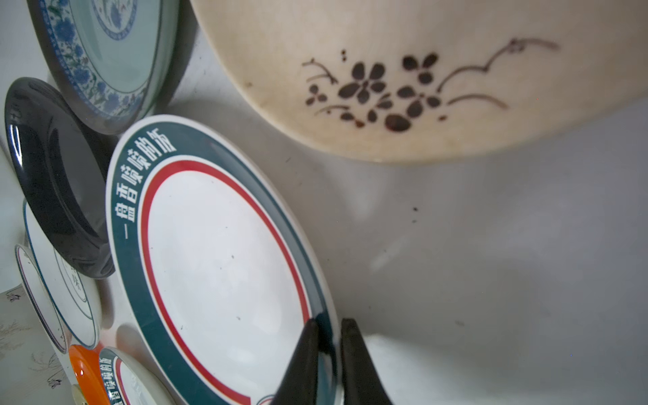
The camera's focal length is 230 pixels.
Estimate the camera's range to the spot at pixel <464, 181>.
6.7 cm
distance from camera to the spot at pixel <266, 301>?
11.3 cm
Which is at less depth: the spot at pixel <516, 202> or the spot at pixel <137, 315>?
The spot at pixel <516, 202>
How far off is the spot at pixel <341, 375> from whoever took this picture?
8.5 cm
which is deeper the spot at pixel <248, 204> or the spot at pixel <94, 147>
The spot at pixel <94, 147>
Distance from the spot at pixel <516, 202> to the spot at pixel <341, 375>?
8.0 cm
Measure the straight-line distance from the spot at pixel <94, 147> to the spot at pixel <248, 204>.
15.3 cm
